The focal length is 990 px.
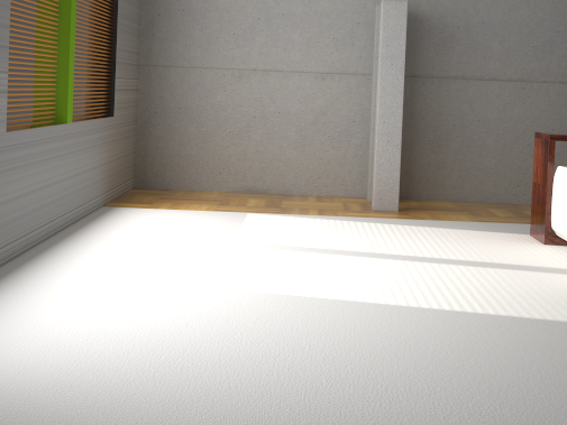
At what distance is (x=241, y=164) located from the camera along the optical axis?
28.9 ft

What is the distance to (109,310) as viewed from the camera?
4159 mm

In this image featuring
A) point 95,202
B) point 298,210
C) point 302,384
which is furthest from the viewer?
point 298,210

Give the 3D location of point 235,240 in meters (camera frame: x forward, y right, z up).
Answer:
(6.10, -0.29, -0.17)

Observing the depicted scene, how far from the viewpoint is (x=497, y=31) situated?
28.2ft

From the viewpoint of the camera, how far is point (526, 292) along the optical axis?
4860 mm

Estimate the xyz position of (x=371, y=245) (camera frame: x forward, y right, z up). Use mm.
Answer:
(6137, 540, -196)

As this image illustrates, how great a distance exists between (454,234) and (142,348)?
3.54m

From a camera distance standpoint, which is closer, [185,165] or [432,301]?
[432,301]

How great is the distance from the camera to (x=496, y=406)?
308cm

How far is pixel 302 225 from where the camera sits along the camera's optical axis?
6.86 metres

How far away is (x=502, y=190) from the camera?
8785 millimetres

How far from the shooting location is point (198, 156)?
8.80 m

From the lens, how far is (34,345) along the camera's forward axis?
3.57m

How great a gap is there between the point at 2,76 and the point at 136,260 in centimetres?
119

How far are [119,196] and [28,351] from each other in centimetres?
470

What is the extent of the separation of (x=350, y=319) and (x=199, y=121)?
487 centimetres

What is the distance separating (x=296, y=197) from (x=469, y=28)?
7.01ft

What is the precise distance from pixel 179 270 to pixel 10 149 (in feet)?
3.41

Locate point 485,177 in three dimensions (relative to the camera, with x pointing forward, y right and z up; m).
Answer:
(8.77, 1.79, 0.31)

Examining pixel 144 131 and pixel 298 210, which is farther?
pixel 144 131

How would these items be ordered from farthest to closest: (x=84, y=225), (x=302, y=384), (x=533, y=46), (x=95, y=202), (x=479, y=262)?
1. (x=533, y=46)
2. (x=95, y=202)
3. (x=84, y=225)
4. (x=479, y=262)
5. (x=302, y=384)

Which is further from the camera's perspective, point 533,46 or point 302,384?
point 533,46
